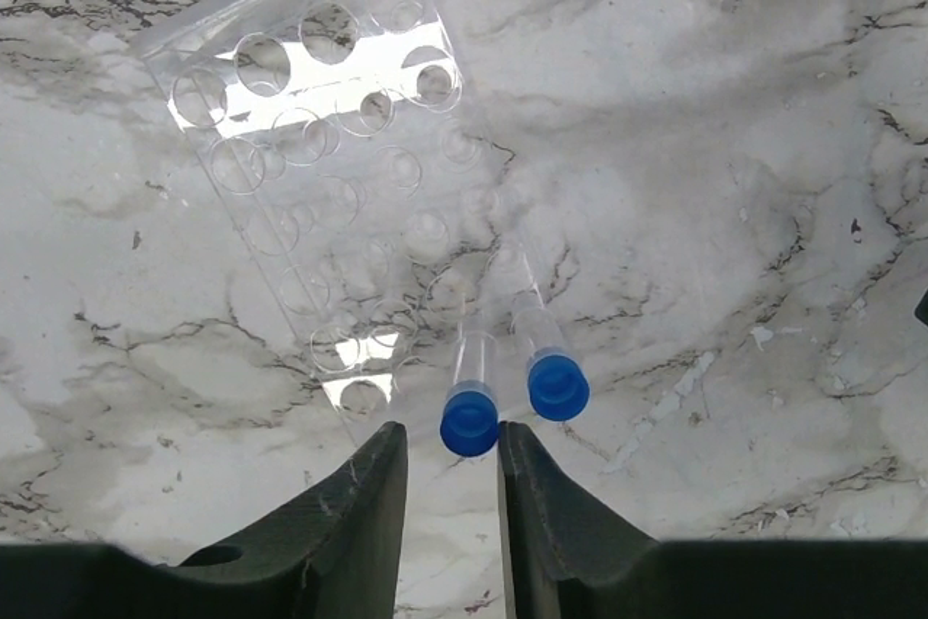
Tell me the width of the blue cap at <559, 391> in the real world.
=> 0.5 in
Give the depth of the blue cap at <559, 391> relative to the camera.
=> 5.3 in
